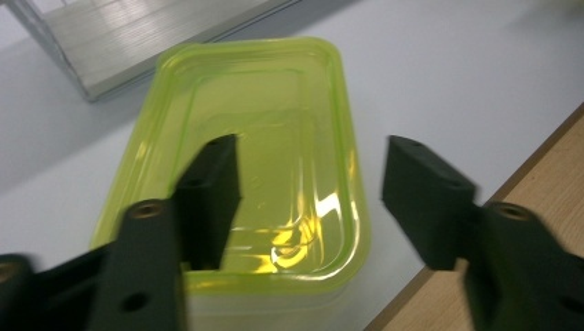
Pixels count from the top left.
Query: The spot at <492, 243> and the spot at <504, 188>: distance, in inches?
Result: about 5.7 in
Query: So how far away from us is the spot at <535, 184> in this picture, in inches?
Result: about 7.4 in
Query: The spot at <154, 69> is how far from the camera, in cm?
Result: about 25.2 cm
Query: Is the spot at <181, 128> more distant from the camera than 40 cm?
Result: no
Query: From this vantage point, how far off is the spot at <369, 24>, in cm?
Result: about 27.9 cm
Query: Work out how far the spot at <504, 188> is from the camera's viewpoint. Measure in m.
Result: about 0.181 m
